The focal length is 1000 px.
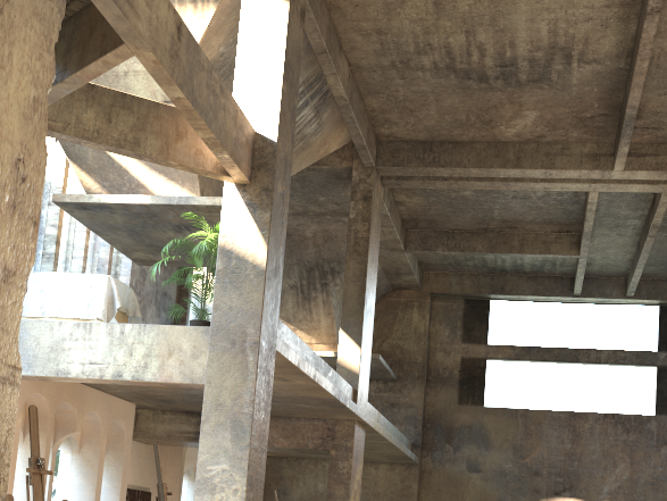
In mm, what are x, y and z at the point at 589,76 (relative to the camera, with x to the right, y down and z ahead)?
(4176, -2798, 16762)

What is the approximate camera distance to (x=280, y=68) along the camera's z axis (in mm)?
12585

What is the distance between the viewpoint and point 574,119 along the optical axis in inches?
722

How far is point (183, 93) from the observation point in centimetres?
1004

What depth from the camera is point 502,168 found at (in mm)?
19392

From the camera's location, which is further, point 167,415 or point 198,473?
point 167,415

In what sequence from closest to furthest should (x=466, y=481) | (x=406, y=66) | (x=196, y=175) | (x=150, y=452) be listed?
(x=196, y=175)
(x=406, y=66)
(x=150, y=452)
(x=466, y=481)

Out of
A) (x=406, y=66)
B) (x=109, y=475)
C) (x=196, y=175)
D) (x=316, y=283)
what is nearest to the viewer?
(x=196, y=175)

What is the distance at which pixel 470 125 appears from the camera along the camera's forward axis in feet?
62.3

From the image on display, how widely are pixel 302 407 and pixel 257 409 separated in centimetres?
584

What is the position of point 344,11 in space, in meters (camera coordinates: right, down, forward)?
(0.19, -3.48, 15.63)

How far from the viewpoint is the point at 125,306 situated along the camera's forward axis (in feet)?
45.2

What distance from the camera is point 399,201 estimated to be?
76.3 feet

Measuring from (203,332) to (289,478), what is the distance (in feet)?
53.6

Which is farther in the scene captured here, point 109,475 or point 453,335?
point 453,335

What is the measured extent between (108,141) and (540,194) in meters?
12.6

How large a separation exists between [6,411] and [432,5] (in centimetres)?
1144

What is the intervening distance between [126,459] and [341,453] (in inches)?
156

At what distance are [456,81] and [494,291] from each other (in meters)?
11.7

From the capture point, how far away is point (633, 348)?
54.4 meters

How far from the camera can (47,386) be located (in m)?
15.5

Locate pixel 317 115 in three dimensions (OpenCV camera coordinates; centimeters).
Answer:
(-26, -233, 1826)

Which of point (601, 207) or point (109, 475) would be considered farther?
point (601, 207)
